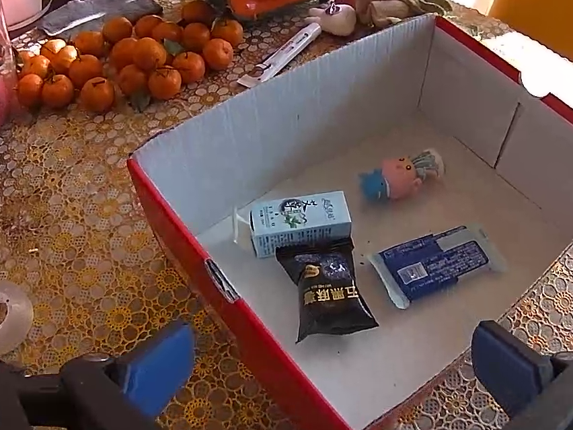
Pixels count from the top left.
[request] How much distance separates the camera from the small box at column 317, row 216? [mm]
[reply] 355
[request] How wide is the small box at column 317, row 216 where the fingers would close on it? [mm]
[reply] 34
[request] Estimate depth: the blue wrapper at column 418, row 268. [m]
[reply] 0.354
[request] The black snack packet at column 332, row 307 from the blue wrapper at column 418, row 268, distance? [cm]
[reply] 7.4
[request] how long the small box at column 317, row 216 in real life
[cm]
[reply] 7.0
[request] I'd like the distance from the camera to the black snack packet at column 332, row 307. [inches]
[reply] 12.6
